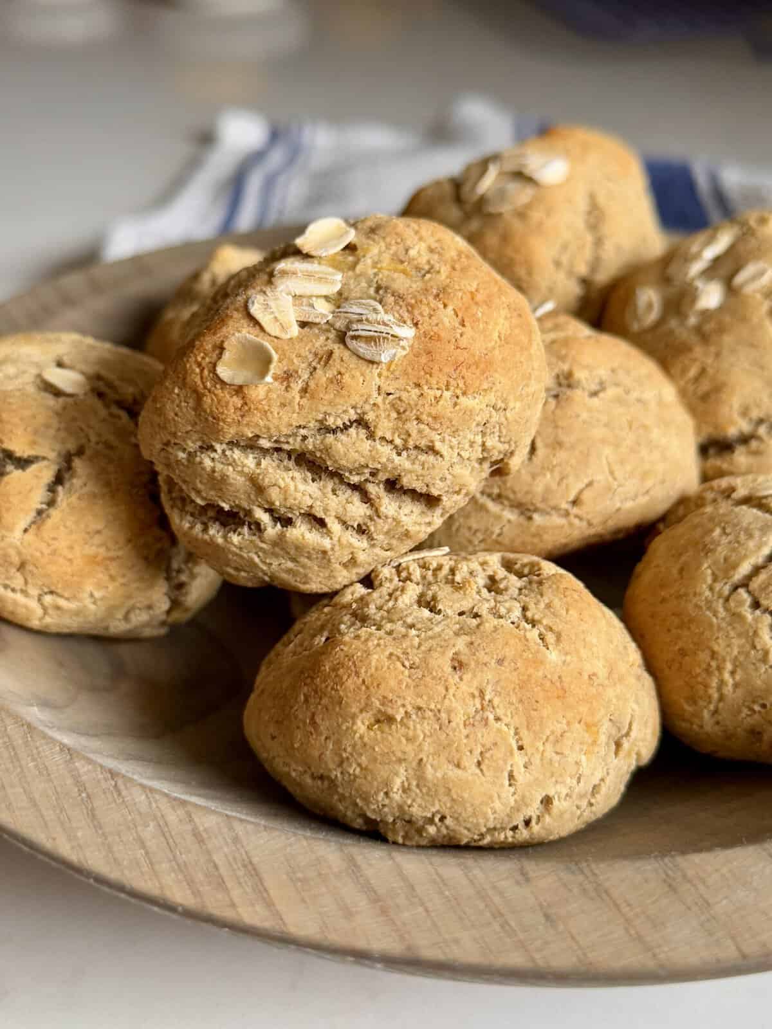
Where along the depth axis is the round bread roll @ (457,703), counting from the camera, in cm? It's roughly 33.0 centimetres from the lens.
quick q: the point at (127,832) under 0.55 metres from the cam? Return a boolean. true
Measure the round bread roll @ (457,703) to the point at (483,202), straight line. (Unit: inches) Straight line: 5.1 inches.
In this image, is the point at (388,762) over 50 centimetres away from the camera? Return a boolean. false
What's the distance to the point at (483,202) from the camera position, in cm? It's roughly 41.1 centimetres from the lens.
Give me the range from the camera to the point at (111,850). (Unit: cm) I'd say 31.6 centimetres.
